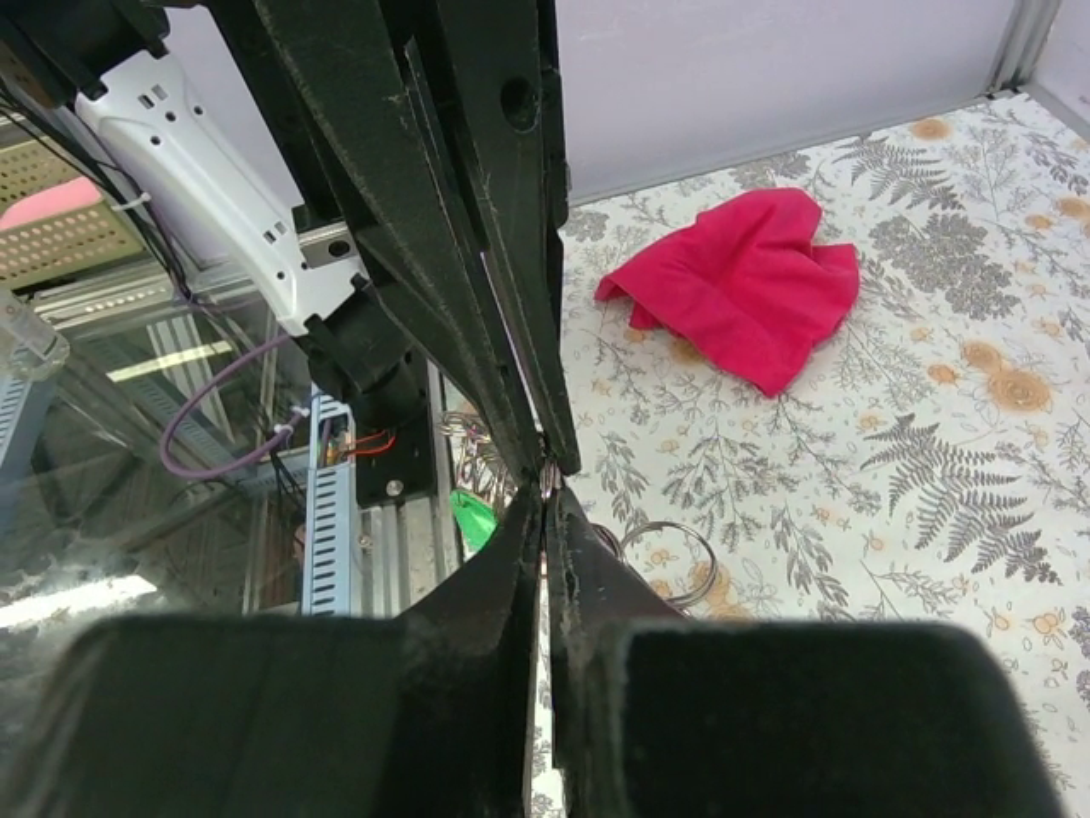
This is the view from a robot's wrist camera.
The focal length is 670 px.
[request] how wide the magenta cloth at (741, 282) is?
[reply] 15.7 centimetres
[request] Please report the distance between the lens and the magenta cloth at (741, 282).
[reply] 59.7 centimetres
